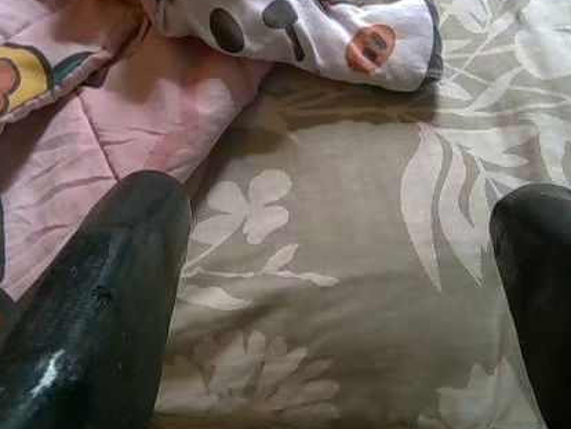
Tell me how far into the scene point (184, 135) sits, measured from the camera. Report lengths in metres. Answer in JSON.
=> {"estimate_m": 0.283}
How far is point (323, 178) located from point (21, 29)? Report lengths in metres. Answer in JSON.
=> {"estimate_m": 0.192}
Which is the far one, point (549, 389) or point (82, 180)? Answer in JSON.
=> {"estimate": "point (82, 180)"}
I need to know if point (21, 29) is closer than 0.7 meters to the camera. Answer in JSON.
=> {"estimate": true}
